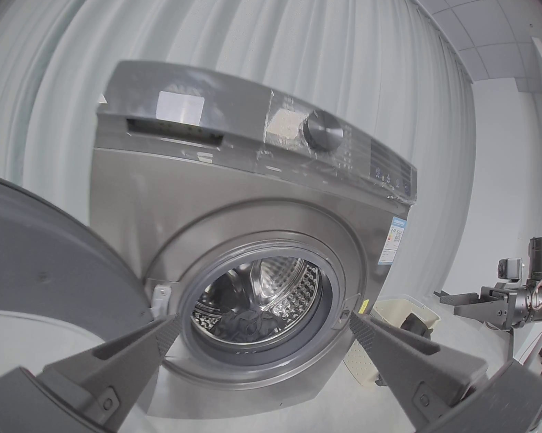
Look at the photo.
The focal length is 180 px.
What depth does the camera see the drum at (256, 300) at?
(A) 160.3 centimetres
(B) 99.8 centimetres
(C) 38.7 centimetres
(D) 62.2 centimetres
(D) 62.2 centimetres

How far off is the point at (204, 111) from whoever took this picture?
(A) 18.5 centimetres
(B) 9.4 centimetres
(A) 18.5 centimetres

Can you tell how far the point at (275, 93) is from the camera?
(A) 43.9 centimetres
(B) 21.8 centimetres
(B) 21.8 centimetres

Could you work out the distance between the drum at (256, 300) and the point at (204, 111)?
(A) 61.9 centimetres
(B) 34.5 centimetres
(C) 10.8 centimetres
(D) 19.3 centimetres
(A) 61.9 centimetres

